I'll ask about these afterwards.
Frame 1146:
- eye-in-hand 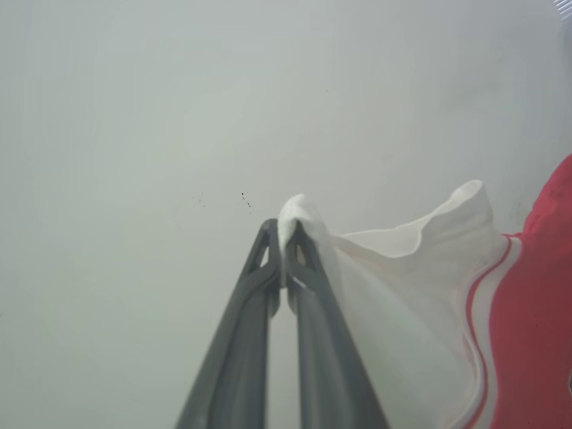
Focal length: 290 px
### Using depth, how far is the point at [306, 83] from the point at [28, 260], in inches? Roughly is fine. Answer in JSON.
{"value_in": 27}

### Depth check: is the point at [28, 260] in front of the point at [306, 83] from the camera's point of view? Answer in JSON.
{"value": true}

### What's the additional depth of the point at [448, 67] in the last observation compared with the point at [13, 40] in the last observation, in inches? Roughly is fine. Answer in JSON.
{"value_in": 5}

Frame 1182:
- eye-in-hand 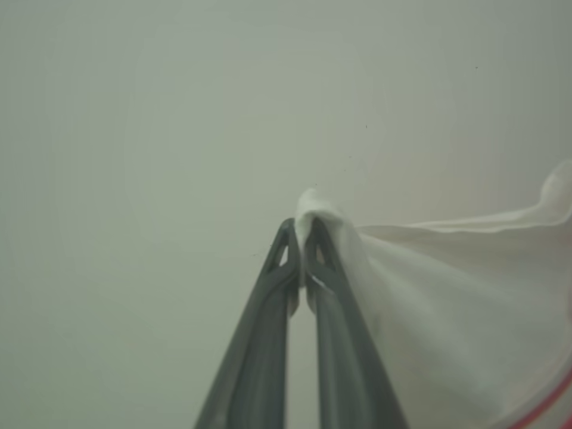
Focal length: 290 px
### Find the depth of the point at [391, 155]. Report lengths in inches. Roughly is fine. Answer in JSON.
{"value_in": 15}

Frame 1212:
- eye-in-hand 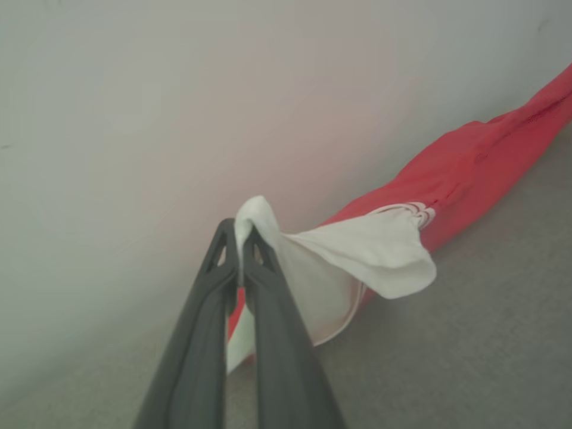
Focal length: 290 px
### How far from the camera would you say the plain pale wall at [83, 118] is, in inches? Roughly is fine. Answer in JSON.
{"value_in": 11}

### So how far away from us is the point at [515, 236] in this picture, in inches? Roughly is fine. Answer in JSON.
{"value_in": 9}

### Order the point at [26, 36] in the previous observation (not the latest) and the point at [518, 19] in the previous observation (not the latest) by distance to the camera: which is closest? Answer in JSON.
{"value": "point at [518, 19] in the previous observation (not the latest)"}

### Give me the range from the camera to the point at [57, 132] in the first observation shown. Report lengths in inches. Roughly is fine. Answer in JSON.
{"value_in": 23}

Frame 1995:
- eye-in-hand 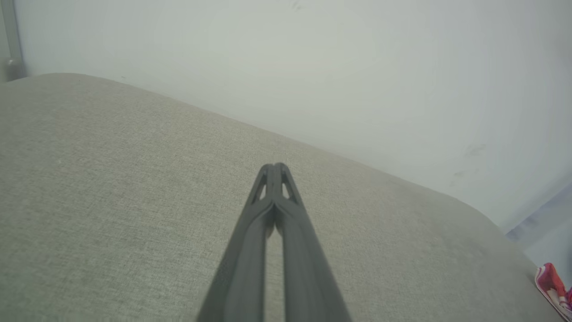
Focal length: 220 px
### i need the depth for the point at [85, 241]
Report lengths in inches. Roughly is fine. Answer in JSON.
{"value_in": 7}

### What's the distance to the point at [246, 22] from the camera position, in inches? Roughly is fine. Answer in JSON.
{"value_in": 20}

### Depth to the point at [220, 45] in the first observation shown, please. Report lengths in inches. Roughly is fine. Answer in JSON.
{"value_in": 26}

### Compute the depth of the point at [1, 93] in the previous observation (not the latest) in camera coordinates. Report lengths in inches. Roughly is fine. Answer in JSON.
{"value_in": 9}

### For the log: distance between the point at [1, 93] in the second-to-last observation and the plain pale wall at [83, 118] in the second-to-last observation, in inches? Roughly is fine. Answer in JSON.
{"value_in": 3}

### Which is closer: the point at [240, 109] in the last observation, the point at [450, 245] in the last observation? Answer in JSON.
{"value": "point at [450, 245] in the last observation"}

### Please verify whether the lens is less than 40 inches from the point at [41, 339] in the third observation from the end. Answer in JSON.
{"value": true}

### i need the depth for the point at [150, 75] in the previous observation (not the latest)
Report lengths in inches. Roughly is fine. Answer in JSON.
{"value_in": 11}

